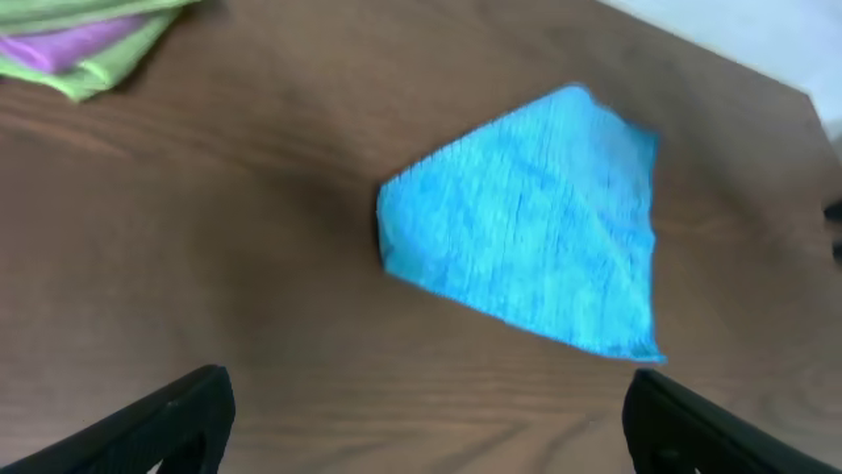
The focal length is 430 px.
To center the purple cloth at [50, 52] on the tool axis, the gripper moves 8.0 in left and 2.4 in up.
Along the gripper's pointing direction, the purple cloth lies ahead of the fingertips by 7.0 in.
